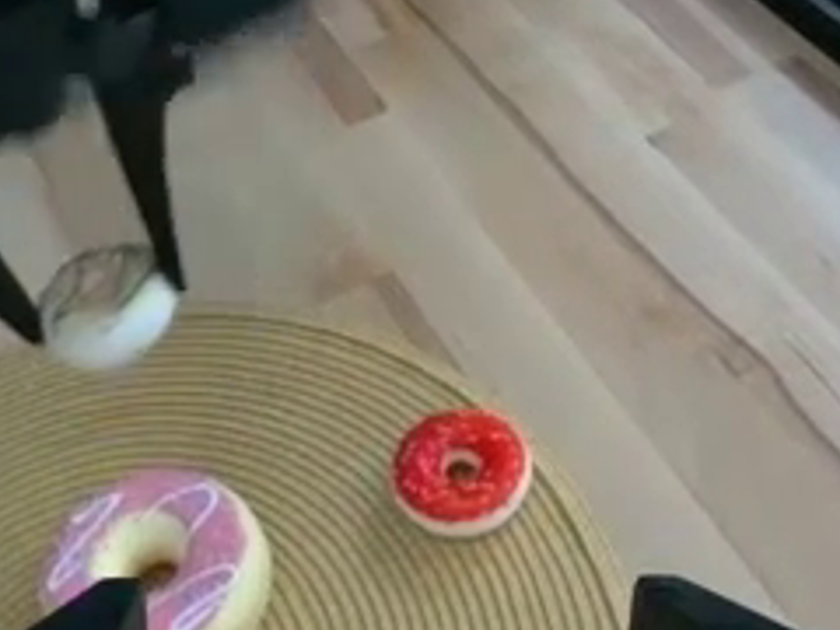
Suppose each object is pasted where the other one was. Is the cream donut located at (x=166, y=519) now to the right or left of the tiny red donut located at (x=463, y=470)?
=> Right
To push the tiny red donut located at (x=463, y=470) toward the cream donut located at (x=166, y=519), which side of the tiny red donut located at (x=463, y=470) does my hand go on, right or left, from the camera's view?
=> Right
